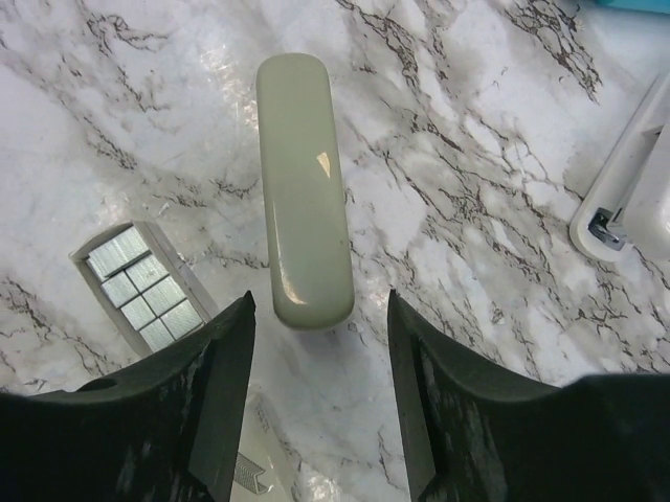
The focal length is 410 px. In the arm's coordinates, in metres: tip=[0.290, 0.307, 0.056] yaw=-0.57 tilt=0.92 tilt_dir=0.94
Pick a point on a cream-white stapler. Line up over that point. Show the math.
Cream-white stapler: pixel (647, 199)
Going straight down, the gripper lands at: (321, 307)
Offset right in the image ~ 0.125 m
Offset up in the image ~ 0.040 m
Image right, in the arm's axes = (cos(yaw), sin(yaw)) = (cos(-0.57), sin(-0.57)) = (0.842, -0.540)
Image up, in the arm's axes = (-sin(yaw), cos(yaw)) = (0.540, 0.842)
Move = offset right * image right + offset up * image up = 0.125 * (0.842, -0.540) + 0.040 * (0.540, 0.842) = (0.127, -0.034) m
Goal = tip + move = (0.290, 0.307) + (0.127, -0.034) = (0.417, 0.273) m
Distance to move = sqrt(0.127**2 + (-0.034)**2) = 0.131 m
Lined up to begin with (within 0.02 m)? 0.131 >= 0.02, so no
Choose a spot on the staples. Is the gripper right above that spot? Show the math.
Staples: pixel (141, 288)
Going straight down, the gripper lands at: (321, 307)
Offset right in the image ~ -0.075 m
Offset up in the image ~ 0.006 m
Image right, in the arm's axes = (cos(yaw), sin(yaw)) = (cos(-0.57), sin(-0.57)) = (0.842, -0.540)
Image up, in the arm's axes = (-sin(yaw), cos(yaw)) = (0.540, 0.842)
Move = offset right * image right + offset up * image up = -0.075 * (0.842, -0.540) + 0.006 * (0.540, 0.842) = (-0.060, 0.046) m
Goal = tip + move = (0.290, 0.307) + (-0.060, 0.046) = (0.230, 0.353) m
Distance to move = sqrt((-0.060)**2 + 0.046**2) = 0.076 m
Lined up (within 0.02 m)? 0.076 >= 0.02, so no
